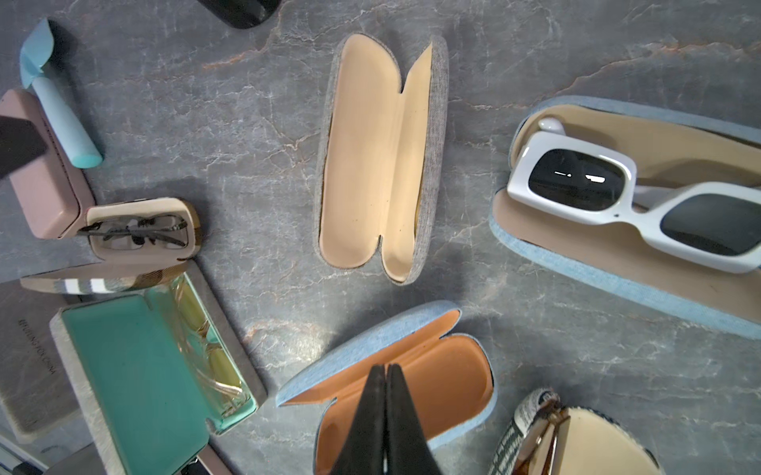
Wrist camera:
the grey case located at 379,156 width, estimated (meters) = 0.083
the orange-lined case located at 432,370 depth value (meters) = 0.208
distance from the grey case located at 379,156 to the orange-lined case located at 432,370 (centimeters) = 16.3
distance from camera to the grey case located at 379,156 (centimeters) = 21.5
